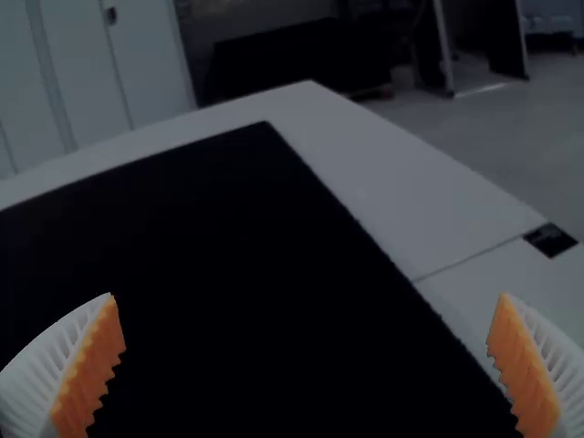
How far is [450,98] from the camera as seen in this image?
3.148m

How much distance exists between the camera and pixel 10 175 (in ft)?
10.382

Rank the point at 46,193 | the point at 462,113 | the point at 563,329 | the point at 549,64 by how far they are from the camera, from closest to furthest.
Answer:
the point at 563,329
the point at 46,193
the point at 462,113
the point at 549,64

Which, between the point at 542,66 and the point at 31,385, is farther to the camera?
the point at 542,66

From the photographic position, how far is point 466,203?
547 millimetres

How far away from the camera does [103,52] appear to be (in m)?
3.003

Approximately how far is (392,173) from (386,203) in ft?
0.257

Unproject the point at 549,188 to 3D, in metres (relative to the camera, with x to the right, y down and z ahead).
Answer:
(1.108, -0.177, 1.966)

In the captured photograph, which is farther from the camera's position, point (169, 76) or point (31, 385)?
point (169, 76)

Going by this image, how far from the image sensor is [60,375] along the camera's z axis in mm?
93

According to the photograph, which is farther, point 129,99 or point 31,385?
point 129,99

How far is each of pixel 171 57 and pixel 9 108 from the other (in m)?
1.260

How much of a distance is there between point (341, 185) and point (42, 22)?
3.089 meters

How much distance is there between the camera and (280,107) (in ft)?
3.248

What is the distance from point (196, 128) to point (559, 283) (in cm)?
76.4

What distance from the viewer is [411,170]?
644mm

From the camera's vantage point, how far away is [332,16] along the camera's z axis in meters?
3.857

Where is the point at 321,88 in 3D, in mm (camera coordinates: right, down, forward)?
(50, -304, 1069)

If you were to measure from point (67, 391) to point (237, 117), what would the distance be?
92.9 centimetres

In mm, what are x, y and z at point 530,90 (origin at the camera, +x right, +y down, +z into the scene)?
(1660, -985, 3128)

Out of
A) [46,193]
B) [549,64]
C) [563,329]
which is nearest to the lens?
[563,329]

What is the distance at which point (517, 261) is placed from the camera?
1.434 feet

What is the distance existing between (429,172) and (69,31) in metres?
3.078
